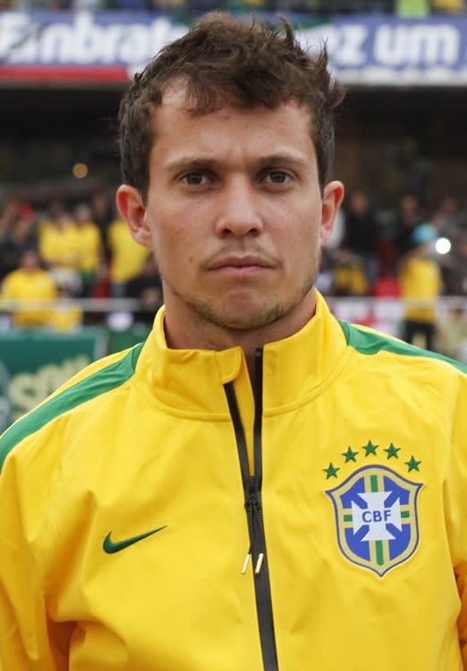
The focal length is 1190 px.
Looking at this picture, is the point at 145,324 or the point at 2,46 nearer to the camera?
the point at 145,324

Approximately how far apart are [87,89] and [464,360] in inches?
388

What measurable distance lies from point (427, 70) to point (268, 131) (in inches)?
688

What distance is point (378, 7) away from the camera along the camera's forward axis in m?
20.0

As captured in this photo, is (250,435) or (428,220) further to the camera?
(428,220)

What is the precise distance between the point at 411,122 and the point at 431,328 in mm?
10961

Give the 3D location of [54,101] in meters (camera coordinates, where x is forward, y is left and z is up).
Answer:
(21.44, 3.23, 4.21)

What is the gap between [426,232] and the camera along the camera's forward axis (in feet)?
55.4

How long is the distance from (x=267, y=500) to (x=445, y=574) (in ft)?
1.42

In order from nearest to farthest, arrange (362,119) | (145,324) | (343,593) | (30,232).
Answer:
1. (343,593)
2. (145,324)
3. (30,232)
4. (362,119)

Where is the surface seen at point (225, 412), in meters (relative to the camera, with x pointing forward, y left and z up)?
(2.83, 0.02, -0.18)

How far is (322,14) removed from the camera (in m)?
19.5

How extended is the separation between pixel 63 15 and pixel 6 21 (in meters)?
0.93

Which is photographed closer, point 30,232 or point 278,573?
point 278,573

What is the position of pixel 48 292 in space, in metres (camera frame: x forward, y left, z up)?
(14.59, 2.26, 0.53)

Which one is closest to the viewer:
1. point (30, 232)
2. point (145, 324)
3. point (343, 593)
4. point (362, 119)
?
point (343, 593)

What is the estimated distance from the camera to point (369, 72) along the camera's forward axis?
1931 centimetres

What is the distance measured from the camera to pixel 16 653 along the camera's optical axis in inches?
115

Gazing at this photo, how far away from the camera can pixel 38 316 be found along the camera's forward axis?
41.8 feet

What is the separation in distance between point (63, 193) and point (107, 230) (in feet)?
15.2

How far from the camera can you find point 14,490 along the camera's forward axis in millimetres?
2895

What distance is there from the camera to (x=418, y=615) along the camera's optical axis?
2.62 meters

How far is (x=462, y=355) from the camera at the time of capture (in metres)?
12.4
